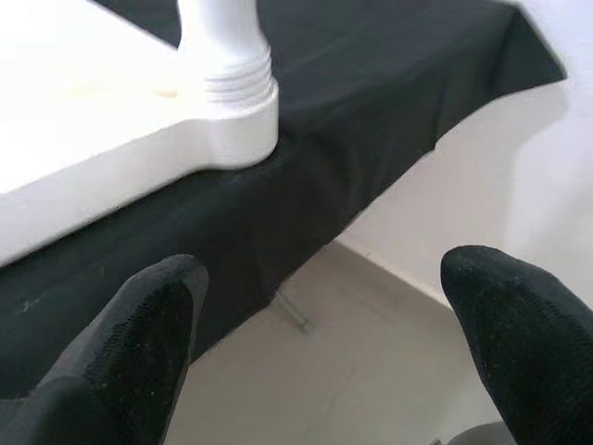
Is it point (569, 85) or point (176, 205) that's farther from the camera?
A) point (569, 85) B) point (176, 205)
A)

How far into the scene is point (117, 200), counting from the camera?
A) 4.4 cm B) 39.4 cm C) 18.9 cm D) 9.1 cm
C)

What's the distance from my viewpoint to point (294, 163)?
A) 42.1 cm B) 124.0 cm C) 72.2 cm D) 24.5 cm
D)

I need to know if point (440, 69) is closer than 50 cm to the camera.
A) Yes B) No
A)

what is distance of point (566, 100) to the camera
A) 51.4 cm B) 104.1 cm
A)

